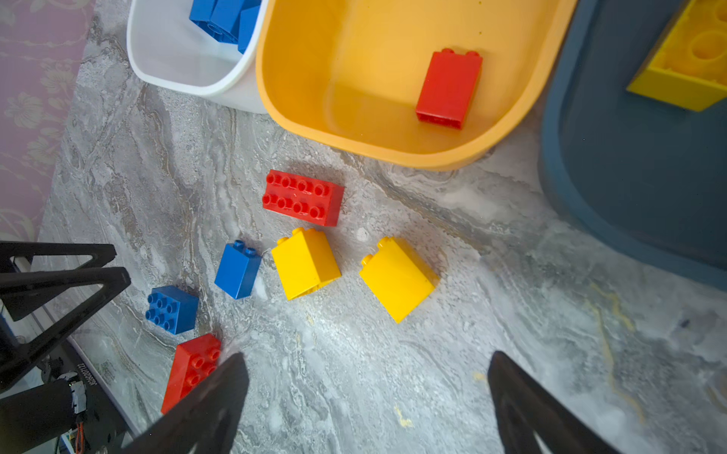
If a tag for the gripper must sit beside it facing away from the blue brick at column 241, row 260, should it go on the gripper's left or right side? right
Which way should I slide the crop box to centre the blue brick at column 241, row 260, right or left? left
